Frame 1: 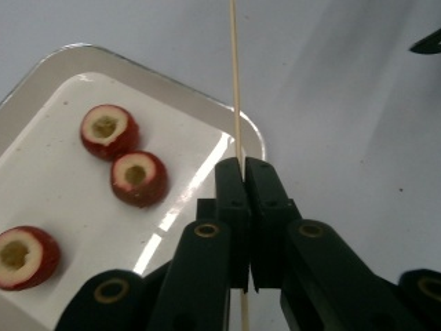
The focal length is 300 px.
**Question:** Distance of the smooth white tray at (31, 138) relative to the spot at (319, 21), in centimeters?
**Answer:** 20.5 cm or so.

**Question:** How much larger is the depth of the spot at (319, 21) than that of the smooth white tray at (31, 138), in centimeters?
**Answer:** 3.3 cm farther.

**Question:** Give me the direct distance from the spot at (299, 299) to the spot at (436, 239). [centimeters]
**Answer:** Just about 13.0 cm.

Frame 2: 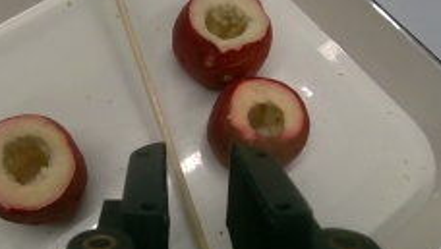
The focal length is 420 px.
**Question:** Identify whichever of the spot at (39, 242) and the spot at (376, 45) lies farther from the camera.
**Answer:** Probably the spot at (376, 45).

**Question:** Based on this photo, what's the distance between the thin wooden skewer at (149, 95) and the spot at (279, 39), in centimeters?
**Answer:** About 5.2 cm apart.

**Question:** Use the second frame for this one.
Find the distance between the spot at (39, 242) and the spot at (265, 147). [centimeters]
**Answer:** Approximately 7.0 cm.

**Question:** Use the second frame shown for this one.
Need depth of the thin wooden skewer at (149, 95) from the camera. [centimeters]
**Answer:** About 13.5 cm.

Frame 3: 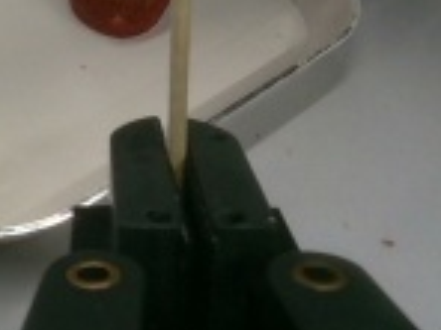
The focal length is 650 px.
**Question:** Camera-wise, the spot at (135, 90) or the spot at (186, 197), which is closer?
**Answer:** The spot at (186, 197), it seems.

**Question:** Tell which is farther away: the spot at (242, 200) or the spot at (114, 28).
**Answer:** The spot at (114, 28) is the farther one.

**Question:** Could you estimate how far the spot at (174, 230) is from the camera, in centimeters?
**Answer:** 7.6 cm from the camera.

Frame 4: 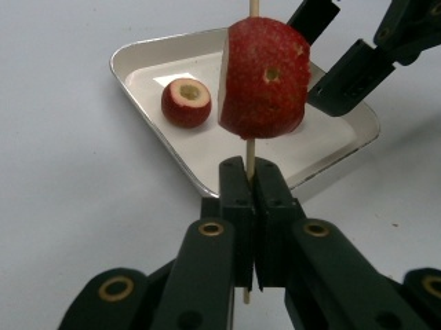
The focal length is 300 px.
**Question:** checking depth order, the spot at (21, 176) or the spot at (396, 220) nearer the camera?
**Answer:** The spot at (21, 176) is nearer.

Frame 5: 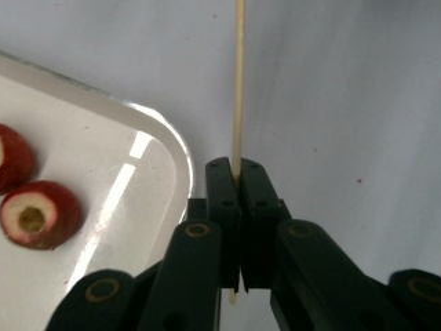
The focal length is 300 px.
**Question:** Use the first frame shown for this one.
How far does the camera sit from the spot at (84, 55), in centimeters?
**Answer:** I'd estimate 18.4 cm.

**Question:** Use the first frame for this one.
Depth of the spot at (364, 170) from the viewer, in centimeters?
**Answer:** I'd say 17.2 cm.

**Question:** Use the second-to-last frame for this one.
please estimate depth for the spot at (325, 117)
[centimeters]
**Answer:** 22.7 cm from the camera.

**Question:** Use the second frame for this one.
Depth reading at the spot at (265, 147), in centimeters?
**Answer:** Estimated at 11.9 cm.

